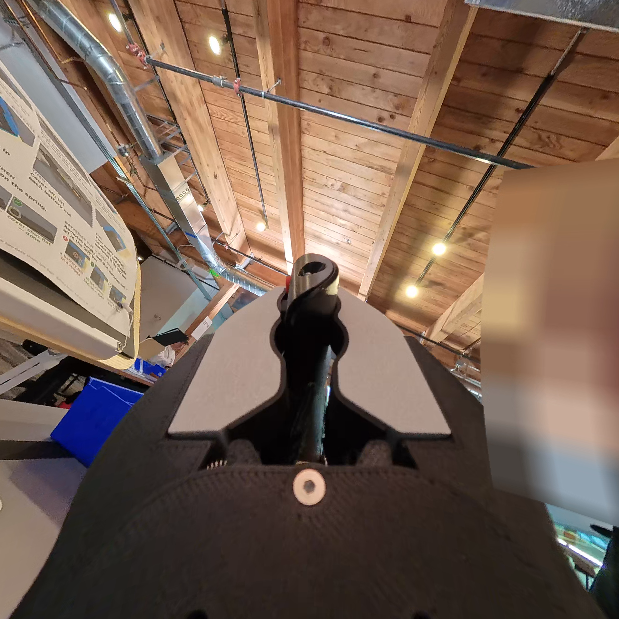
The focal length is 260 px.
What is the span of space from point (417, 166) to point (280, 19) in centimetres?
145.5

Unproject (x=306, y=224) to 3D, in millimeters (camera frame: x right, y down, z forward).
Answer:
(-49, -1246, 3795)

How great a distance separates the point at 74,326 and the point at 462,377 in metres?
4.78

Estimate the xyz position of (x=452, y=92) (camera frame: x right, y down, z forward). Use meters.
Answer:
(1.046, -1.585, 1.896)

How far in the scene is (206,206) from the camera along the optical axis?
4.65m

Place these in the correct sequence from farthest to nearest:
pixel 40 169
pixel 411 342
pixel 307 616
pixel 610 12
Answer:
pixel 610 12, pixel 40 169, pixel 411 342, pixel 307 616

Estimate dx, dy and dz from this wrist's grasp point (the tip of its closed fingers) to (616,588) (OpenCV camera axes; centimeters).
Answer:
(29.8, 28.2, 10.9)

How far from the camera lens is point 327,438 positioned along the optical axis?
0.407 ft

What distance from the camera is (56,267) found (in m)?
0.27

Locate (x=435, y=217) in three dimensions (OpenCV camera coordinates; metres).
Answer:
(1.315, -0.967, 2.720)

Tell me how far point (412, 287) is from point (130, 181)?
4.62m

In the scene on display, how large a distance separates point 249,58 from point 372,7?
1.20 meters

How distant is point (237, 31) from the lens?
7.421 ft

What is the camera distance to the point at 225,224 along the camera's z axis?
420.9cm

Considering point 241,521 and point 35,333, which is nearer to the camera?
point 241,521

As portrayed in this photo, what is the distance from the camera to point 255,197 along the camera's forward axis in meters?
3.90

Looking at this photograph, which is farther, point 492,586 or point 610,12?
point 610,12

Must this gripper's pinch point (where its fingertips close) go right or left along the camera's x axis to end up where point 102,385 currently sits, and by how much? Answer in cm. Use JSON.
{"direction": "left", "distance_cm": 39.1}

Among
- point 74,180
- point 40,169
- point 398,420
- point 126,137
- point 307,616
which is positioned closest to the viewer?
point 307,616

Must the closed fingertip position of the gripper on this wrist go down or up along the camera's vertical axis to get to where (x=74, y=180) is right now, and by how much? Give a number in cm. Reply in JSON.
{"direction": "up", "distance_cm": 16.2}

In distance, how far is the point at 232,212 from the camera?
166.59 inches

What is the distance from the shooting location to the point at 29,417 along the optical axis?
45.3cm

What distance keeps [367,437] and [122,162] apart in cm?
563.3

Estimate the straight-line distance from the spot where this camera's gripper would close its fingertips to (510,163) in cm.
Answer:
207.4

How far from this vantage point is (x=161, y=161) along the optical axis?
9.940 ft

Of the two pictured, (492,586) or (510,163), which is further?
(510,163)

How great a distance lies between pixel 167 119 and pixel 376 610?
186.01 inches
